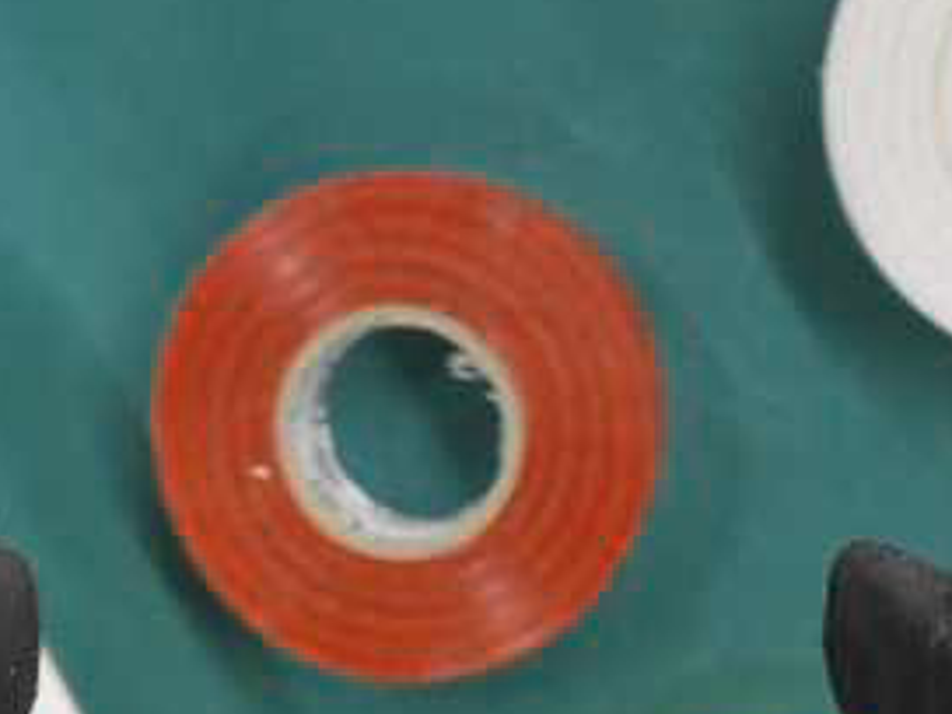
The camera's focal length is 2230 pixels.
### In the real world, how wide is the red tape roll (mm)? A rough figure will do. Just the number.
73

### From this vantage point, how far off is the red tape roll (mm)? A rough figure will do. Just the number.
325

